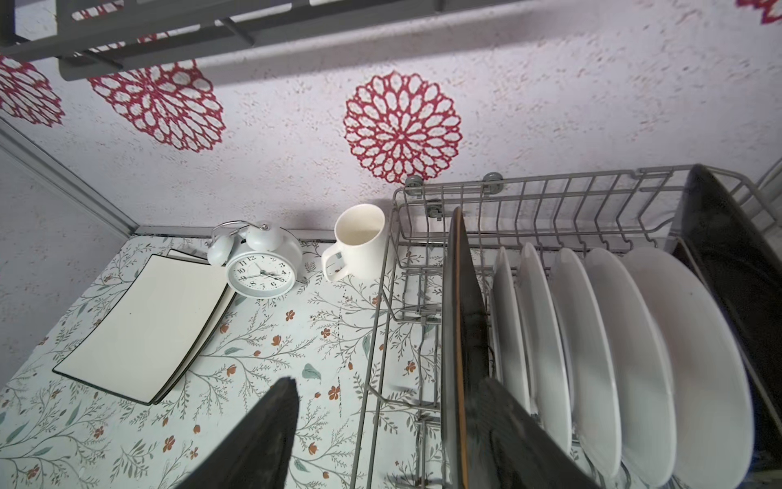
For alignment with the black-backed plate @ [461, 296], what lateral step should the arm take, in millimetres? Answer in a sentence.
The side offset from the fingertips to the black-backed plate @ [461, 296] works out to 51 millimetres to the right.
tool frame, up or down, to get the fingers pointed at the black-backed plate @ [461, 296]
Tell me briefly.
Move down.
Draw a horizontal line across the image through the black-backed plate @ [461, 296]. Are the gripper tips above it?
No.
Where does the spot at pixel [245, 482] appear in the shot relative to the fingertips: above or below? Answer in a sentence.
In the shot, the spot at pixel [245, 482] is below the fingertips.
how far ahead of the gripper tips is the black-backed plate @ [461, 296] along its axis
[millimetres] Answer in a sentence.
In the gripper's forward direction, the gap from the tips to the black-backed plate @ [461, 296] measures 96 millimetres.
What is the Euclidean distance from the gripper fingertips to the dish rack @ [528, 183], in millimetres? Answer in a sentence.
From the fingertips, the distance to the dish rack @ [528, 183] comes to 406 millimetres.
